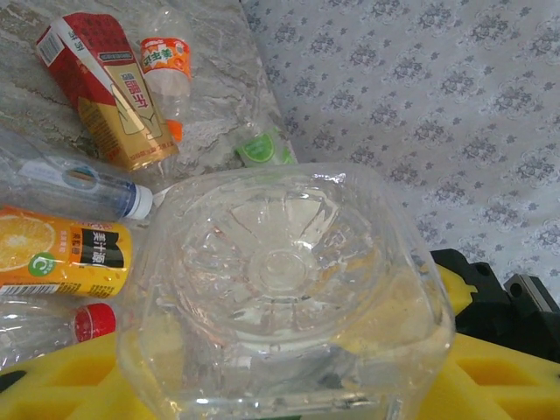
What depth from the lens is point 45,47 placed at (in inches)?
11.55

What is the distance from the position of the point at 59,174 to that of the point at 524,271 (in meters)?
0.681

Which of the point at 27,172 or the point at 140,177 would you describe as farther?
the point at 140,177

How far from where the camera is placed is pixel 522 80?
0.522 m

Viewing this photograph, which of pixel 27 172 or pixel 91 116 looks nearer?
pixel 27 172

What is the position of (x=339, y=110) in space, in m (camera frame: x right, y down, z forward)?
(0.108, -0.197, 0.676)

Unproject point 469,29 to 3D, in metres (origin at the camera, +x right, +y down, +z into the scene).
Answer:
(0.295, -0.288, 0.540)

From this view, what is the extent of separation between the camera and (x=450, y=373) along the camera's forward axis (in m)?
0.063

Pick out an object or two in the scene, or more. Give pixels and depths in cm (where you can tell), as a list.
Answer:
- orange juice bottle (61,249): 23.3 cm
- clear square plastic bottle (280,290)
- white-capped clear bottle (71,184)

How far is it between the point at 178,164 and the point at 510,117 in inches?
20.14

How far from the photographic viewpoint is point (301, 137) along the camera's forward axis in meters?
0.729

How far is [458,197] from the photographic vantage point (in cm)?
60.4

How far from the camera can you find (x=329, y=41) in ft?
2.148

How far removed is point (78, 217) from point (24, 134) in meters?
0.082

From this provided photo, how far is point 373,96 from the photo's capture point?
0.638 meters

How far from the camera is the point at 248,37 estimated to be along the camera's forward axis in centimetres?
63.0

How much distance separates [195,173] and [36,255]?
0.761ft

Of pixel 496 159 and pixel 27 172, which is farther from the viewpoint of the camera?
pixel 496 159
